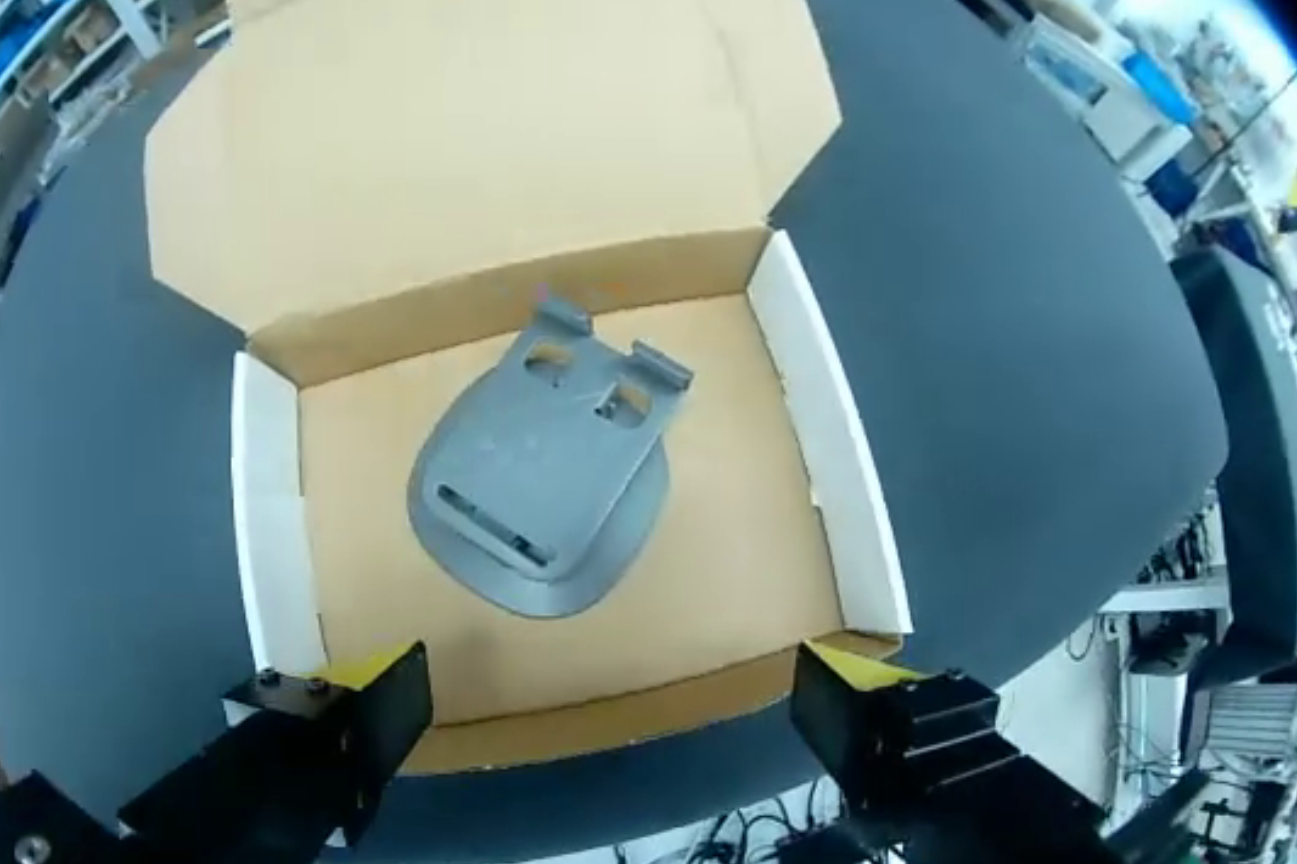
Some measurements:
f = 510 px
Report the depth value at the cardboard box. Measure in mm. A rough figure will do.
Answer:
145 millimetres.
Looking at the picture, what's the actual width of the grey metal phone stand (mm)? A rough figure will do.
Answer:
85 millimetres.
